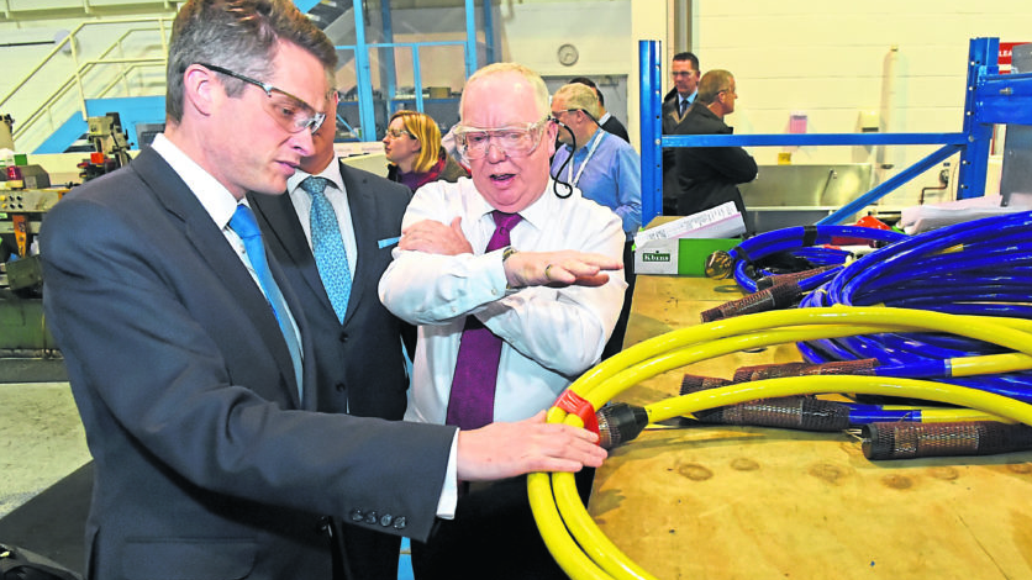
> What's the biggest dimension of the eyeglasses seen at 282,105? Give it in meters.
0.164 m
> Which sits closer to the camera, the knurled metal sleeve seen at 944,439 or the shirt cuff seen at 449,485, in this frame?
the shirt cuff
> What's the camera's distance to the eyeglasses seen at 282,105? Give it in meters.
1.182 m
